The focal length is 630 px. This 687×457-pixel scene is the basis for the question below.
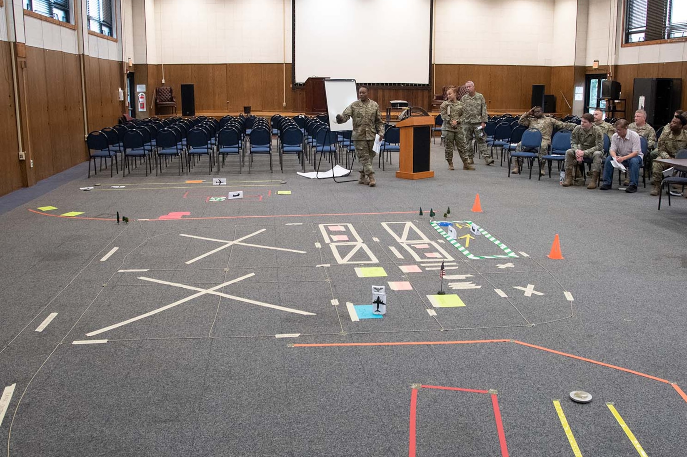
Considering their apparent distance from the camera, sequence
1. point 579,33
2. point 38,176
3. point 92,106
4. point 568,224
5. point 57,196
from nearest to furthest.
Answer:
point 568,224
point 57,196
point 38,176
point 92,106
point 579,33

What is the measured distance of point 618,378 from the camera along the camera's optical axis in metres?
3.84

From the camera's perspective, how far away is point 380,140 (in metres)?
11.3

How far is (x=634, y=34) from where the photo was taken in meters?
20.6

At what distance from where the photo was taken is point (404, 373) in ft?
12.8

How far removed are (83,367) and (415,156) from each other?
28.4 ft

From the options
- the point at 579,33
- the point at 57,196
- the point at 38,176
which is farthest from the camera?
the point at 579,33

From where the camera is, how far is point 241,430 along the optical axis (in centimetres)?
327

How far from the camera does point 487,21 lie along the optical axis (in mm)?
24986

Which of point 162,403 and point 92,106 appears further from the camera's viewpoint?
point 92,106

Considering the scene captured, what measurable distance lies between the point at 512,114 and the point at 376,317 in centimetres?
2202

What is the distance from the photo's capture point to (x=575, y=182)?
11.5 metres

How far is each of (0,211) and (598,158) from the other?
9.63m

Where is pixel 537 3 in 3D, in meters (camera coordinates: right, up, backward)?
(7.74, 8.97, -25.03)

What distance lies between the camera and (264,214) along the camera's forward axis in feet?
28.4

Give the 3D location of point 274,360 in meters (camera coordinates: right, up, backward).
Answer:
(-0.45, -0.85, -4.09)

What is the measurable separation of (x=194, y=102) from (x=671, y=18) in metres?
16.5

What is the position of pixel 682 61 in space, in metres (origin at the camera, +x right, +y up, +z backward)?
(9.68, 4.76, -17.87)

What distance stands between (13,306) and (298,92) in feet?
66.0

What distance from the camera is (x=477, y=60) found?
25.2m

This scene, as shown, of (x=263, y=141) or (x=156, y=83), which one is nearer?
(x=263, y=141)

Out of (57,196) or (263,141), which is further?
(263,141)

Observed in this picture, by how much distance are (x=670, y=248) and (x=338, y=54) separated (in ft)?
61.0
